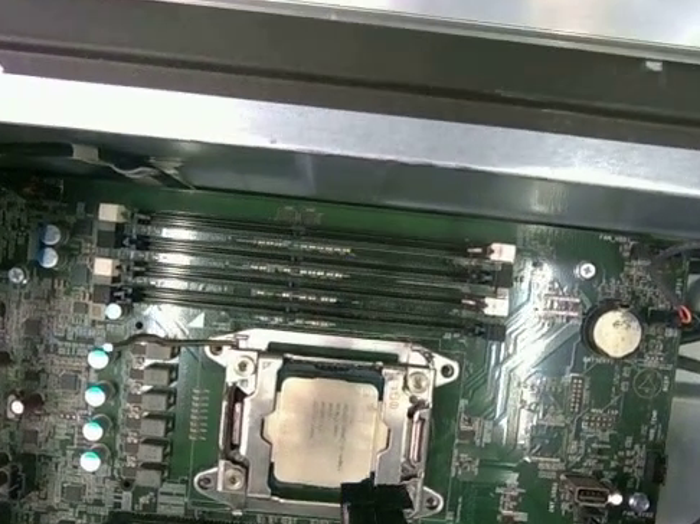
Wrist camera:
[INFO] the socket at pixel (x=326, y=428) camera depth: 0.225 meters
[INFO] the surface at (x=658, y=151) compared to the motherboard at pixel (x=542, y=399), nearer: the surface at (x=658, y=151)
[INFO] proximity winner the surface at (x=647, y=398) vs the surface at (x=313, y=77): the surface at (x=313, y=77)
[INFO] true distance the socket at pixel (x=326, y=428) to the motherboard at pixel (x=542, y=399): 0.092 meters
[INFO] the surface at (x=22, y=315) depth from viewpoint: 0.229 meters
